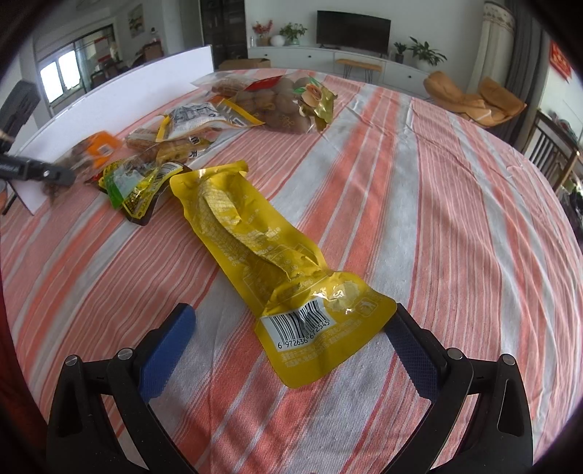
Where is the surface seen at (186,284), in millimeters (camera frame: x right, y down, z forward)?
(-60, 25, 121)

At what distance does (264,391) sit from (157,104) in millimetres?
475

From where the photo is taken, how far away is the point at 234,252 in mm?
116

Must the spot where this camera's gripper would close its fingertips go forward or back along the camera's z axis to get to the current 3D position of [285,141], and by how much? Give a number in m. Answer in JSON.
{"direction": "forward", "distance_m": 0.083}

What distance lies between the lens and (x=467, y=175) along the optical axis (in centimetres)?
19.0

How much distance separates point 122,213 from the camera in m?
0.157

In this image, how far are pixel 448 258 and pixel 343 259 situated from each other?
80 mm

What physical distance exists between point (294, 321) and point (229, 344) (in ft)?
0.126

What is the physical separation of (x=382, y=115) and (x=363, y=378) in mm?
321

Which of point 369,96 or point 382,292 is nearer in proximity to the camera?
point 382,292

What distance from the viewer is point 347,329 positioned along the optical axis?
0.286 ft

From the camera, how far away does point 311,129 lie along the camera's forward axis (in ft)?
0.747

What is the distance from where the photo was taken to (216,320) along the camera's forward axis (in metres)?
0.108

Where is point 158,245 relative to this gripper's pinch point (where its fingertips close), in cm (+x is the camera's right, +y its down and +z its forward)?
(-9.1, -3.4, 0.8)

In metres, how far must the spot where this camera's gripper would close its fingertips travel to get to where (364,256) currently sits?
0.053

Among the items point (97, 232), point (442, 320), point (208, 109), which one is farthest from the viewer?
point (208, 109)

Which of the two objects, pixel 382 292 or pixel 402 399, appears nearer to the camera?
pixel 402 399

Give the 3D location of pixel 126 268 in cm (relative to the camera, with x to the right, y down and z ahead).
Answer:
(-11.2, 1.9, 12.5)

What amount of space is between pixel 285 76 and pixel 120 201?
0.207 m

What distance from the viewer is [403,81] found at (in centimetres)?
173.9

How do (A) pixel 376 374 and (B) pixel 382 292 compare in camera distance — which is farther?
(B) pixel 382 292

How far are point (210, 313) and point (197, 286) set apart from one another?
0.019m

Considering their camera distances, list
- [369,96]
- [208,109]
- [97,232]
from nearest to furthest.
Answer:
[97,232] → [208,109] → [369,96]

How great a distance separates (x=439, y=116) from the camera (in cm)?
30.4

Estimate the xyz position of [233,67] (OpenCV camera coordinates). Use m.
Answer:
(-0.706, -2.228, 2.177)

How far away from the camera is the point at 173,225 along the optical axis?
5.81 inches

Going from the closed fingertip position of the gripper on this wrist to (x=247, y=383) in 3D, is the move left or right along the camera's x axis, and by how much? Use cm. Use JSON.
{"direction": "left", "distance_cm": 2.1}
